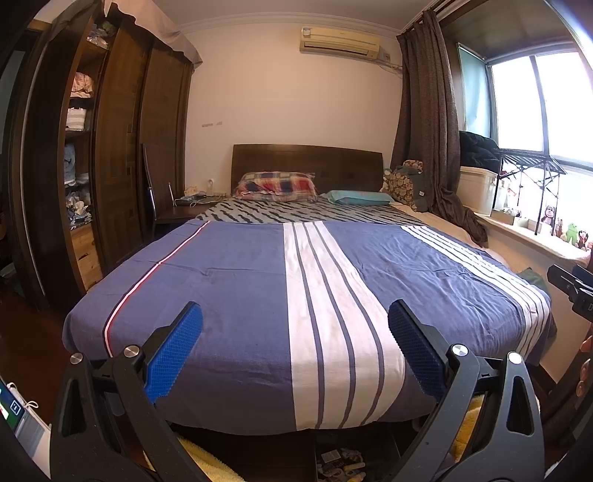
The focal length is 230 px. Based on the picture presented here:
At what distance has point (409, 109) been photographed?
1.874 m

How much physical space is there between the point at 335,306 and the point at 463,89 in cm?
230.5

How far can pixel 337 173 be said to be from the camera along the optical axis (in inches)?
84.83

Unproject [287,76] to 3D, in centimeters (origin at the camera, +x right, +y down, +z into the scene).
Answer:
(-10.1, -165.6, 190.5)

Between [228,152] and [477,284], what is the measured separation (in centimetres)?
226.5

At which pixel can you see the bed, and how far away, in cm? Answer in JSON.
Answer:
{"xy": [230, 282], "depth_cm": 56.4}

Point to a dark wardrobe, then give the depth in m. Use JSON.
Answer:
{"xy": [111, 156], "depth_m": 1.058}

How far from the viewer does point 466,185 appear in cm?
134.2

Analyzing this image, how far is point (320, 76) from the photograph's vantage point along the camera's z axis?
1.911 m

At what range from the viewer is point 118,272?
522 mm

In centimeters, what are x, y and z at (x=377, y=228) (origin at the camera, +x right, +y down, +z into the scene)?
(41.5, -5.4, 113.0)

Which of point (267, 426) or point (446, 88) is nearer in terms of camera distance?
point (267, 426)

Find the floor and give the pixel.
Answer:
(27,343)

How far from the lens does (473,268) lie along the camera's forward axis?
665 millimetres

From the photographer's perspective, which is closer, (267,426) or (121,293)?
(267,426)

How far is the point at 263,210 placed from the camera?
153.7 cm

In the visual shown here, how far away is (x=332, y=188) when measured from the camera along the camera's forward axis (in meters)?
2.175

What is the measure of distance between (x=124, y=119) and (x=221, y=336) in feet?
5.391

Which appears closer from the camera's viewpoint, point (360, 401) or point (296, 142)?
point (360, 401)

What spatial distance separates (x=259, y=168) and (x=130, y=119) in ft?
4.223
